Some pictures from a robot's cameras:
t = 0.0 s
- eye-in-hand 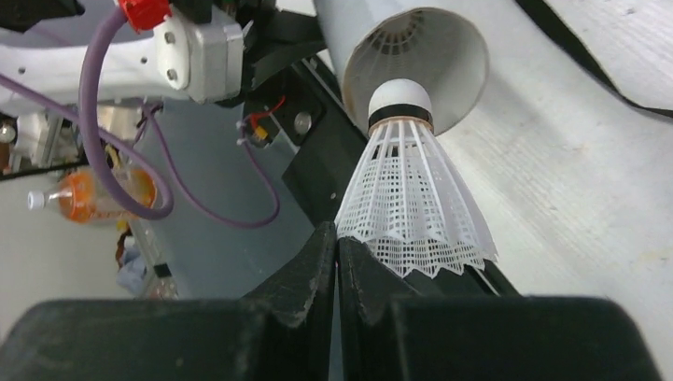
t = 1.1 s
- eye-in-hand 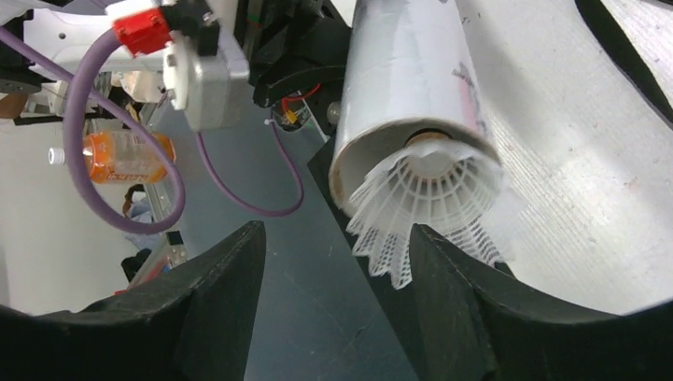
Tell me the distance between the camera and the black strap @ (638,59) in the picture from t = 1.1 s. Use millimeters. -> 307 millimeters
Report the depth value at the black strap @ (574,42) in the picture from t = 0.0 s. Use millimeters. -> 325 millimeters
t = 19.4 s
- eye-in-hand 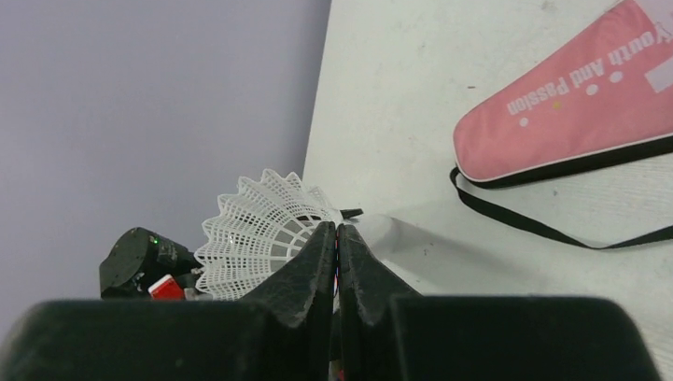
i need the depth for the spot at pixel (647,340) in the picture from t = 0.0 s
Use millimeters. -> 303 millimeters
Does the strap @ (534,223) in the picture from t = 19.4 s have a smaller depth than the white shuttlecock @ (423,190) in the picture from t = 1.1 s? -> no
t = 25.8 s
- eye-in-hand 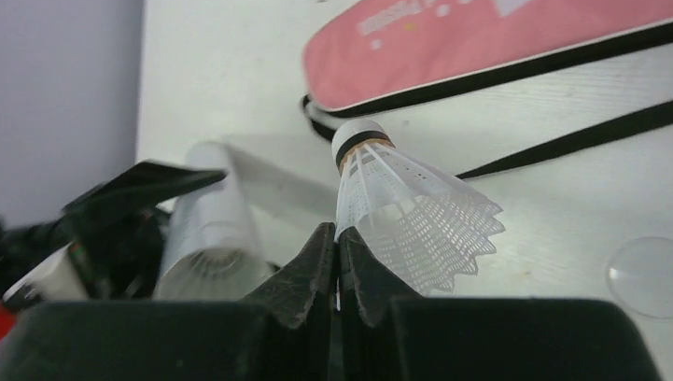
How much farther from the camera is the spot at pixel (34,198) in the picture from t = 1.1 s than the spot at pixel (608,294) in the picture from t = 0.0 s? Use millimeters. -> 1907 millimeters
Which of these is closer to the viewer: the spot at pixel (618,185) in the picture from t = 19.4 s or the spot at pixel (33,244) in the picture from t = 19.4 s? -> the spot at pixel (618,185) in the picture from t = 19.4 s
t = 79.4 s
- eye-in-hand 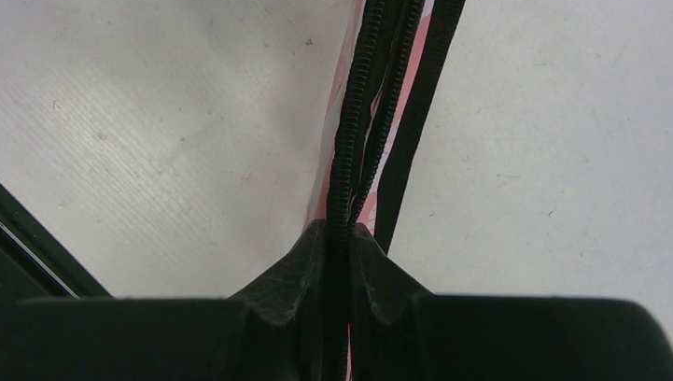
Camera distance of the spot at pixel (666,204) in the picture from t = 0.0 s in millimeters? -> 291 millimeters
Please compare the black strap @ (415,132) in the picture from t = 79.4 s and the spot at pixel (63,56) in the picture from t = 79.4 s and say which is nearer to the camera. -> the spot at pixel (63,56) in the picture from t = 79.4 s
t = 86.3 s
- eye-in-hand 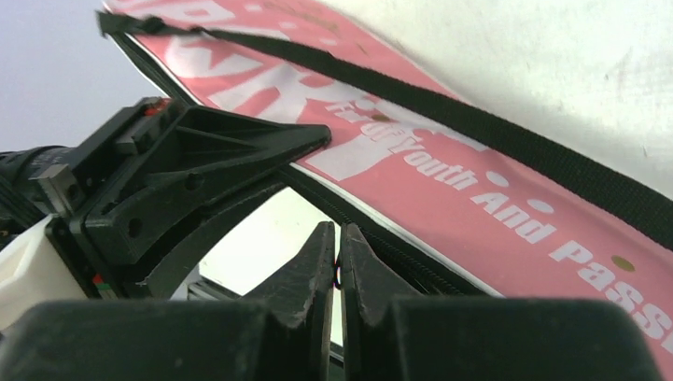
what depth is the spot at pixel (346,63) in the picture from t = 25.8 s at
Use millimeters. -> 444 millimeters
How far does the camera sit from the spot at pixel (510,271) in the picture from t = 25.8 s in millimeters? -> 377 millimeters
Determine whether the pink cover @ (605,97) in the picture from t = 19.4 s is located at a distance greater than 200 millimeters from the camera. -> yes
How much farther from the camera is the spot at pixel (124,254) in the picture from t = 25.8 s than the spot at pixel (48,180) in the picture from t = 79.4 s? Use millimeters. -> 75 millimeters
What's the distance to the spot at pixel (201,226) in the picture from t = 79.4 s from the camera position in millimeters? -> 295 millimeters
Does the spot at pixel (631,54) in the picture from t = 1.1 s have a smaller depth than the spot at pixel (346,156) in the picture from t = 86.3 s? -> no
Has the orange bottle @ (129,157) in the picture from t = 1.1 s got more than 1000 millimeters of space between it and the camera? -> no
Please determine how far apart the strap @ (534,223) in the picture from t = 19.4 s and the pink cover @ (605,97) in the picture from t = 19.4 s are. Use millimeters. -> 151 millimeters
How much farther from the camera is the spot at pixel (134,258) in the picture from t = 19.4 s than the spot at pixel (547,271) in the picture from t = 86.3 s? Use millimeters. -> 190 millimeters
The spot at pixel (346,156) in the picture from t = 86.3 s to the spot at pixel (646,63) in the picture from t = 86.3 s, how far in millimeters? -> 213 millimeters
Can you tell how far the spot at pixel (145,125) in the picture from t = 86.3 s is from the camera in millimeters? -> 191 millimeters
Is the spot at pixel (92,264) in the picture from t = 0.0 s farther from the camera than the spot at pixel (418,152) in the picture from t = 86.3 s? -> yes
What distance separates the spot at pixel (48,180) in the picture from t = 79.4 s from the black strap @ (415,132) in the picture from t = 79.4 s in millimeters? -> 262 millimeters
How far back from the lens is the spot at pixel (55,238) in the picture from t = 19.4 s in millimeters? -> 664 millimeters
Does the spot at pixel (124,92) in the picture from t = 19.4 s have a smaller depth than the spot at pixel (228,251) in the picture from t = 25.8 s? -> no
